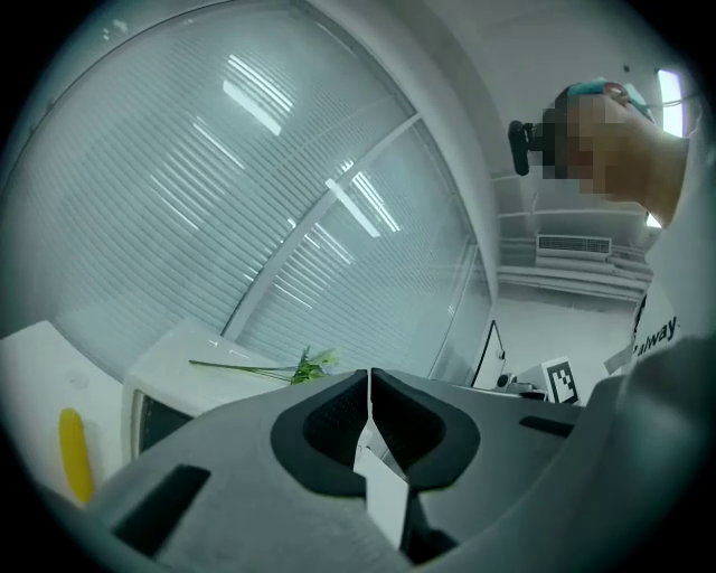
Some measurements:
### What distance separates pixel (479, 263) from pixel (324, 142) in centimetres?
171cm

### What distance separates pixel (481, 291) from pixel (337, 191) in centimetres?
183cm

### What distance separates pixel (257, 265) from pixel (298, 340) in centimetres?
27cm

